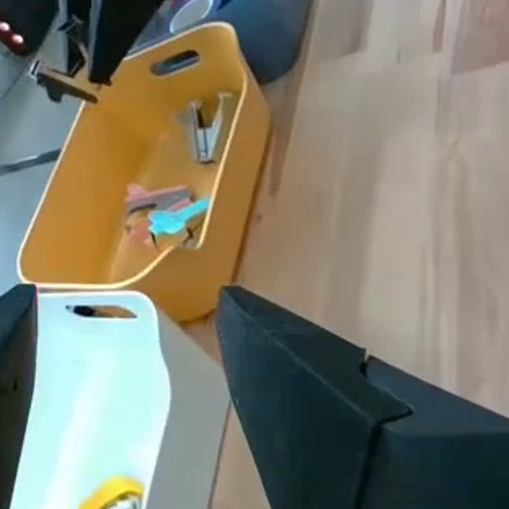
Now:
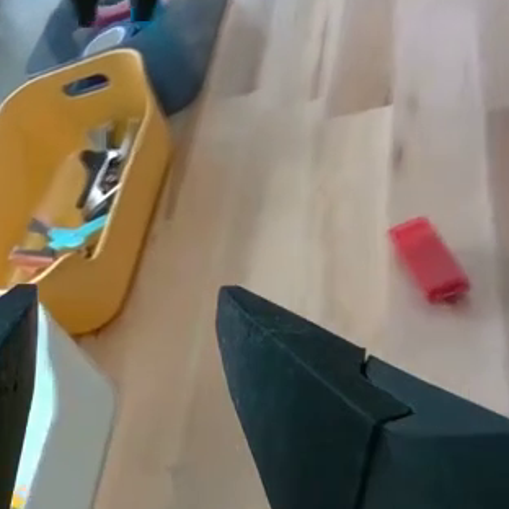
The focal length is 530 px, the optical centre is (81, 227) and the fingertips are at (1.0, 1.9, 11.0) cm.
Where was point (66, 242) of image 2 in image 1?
[166, 226]
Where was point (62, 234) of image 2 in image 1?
[162, 217]
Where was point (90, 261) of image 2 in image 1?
[195, 250]
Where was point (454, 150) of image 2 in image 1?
out of view
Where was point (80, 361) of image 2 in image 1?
[194, 349]
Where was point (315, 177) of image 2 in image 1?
[443, 142]
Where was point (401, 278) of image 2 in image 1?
out of view
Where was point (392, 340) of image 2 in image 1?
out of view
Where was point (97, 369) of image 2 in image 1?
[210, 357]
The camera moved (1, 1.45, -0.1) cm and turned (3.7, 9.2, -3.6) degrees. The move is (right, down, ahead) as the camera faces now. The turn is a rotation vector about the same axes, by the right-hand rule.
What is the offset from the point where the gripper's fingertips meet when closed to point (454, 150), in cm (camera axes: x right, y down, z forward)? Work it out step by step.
Match in image 1: out of view, so can't triangulate
Depth by eye ≈ 27.4 cm
Right of the camera ≈ 19.5 cm
Down from the camera ≈ -4.0 cm
From the fingertips = (right, down, depth) − fingertips = (19.5, -4.0, 27.4) − (1.0, 1.9, 11.0) = (18.5, -5.9, 16.4) cm
Between the fingers? no
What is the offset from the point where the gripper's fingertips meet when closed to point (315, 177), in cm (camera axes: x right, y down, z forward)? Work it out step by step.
Match in image 1: (443, 142)
Lens distortion: small
Without the rotation = (443, 142) rotated by (-3.7, -9.2, 3.6) degrees = (331, 201)
Disparity in y = 201 − 177 = 24 px
Pixels from centre = 201 − 227 = -26 px
Depth = (focal length × move down − pixels from centre × move ahead) ÷ disparity = (530 × 1.45 − (-26) × (-0.1)) ÷ 24 = (768.5 − 2.6) ÷ 24 = 765.9 ÷ 24 = 31.9 cm
Right of the camera = (x − centre x) × depth ÷ focal length = (315 − 81) × 31.9 ÷ 530 = 14.1 cm
Down from the camera = (y − centre y) × depth ÷ focal length = (177 − 227) × 31.9 ÷ 530 = -3.0 cm
From the fingertips = (right, down, depth) − fingertips = (14.1, -3.0, 31.9) − (1.0, 1.9, 11.0) = (13.1, -4.9, 20.9) cm
Between the fingers? no
